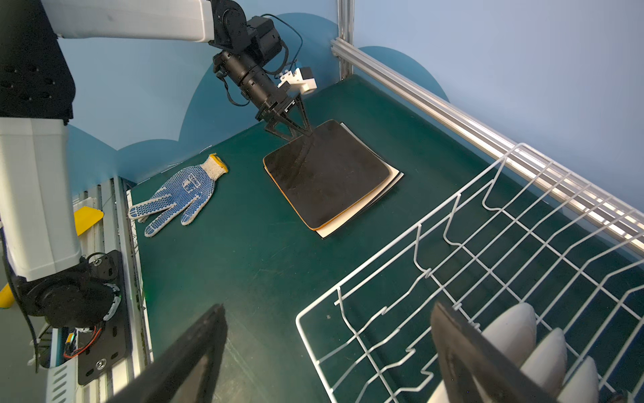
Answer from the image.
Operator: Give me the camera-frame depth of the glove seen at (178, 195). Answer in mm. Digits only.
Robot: 526
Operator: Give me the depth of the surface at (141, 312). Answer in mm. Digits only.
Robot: 399
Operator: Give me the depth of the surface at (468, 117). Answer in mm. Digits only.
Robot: 468
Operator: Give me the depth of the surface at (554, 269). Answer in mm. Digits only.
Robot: 361
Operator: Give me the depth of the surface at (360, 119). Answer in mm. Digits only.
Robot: 615
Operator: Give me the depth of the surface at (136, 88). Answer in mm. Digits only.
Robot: 504
